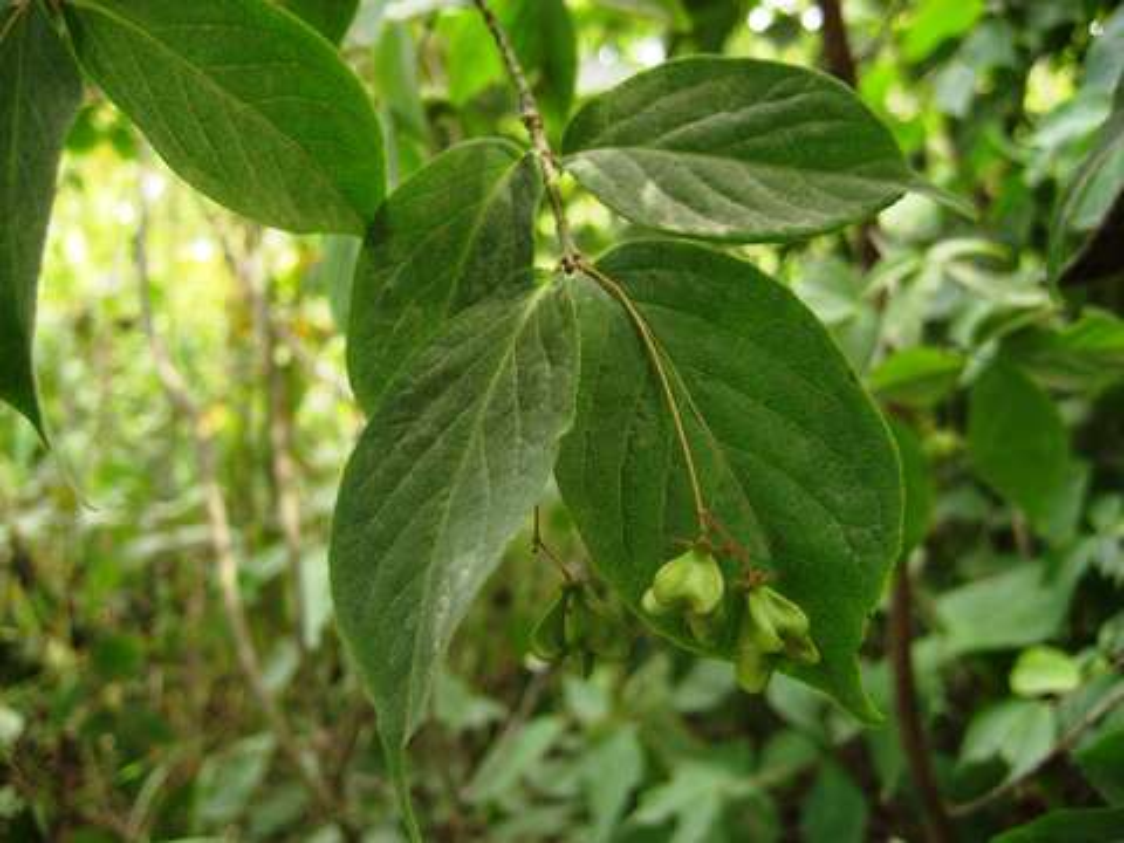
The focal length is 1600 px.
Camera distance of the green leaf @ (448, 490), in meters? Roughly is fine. Roughly 0.26 meters
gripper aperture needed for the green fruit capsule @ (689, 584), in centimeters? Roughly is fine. Roughly 1 centimeter
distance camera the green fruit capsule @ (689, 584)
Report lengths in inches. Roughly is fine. Roughly 11 inches
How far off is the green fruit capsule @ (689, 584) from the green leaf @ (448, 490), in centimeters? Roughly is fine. Roughly 4 centimeters
